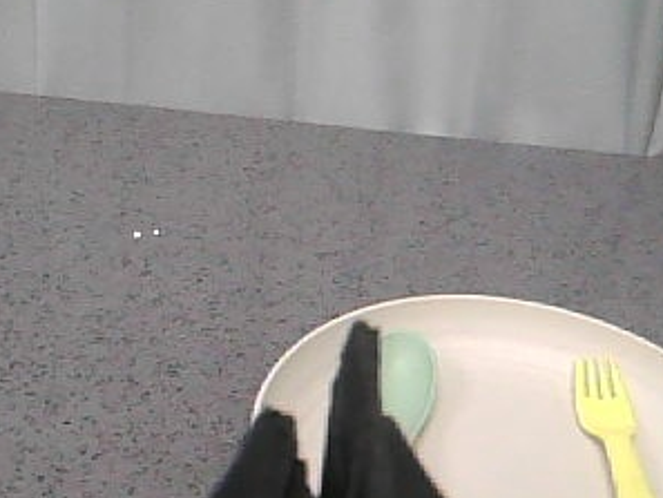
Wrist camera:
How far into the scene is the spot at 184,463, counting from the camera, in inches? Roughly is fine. Close to 18 inches.
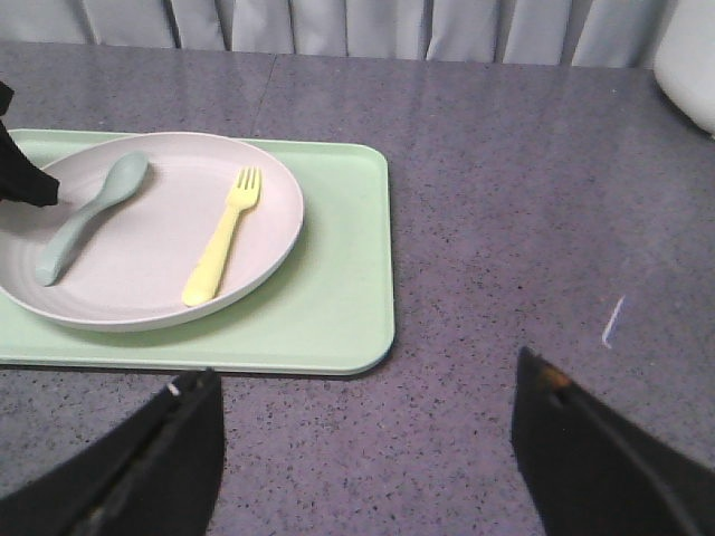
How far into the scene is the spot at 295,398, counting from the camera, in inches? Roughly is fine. Close to 13 inches.
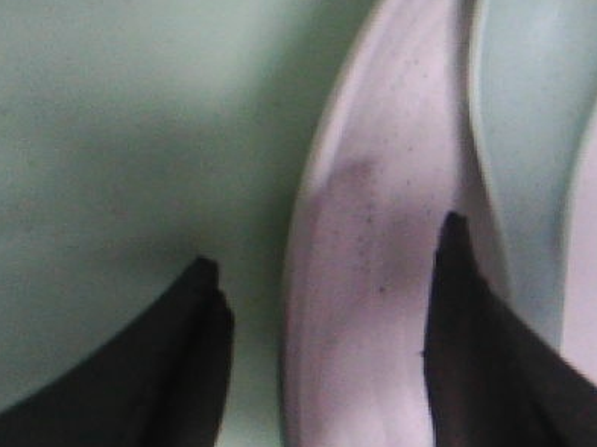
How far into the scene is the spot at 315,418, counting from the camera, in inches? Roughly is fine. Close to 6 inches.
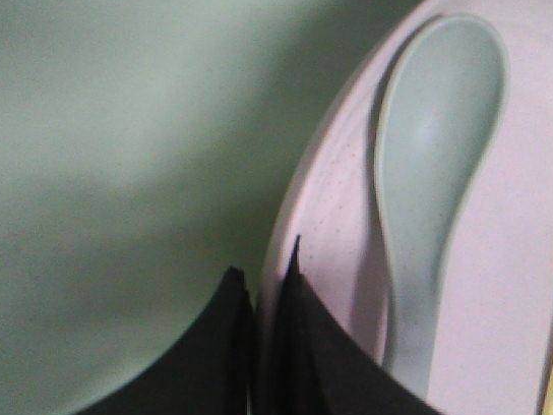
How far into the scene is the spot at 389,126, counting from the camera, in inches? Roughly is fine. Close to 6 inches.
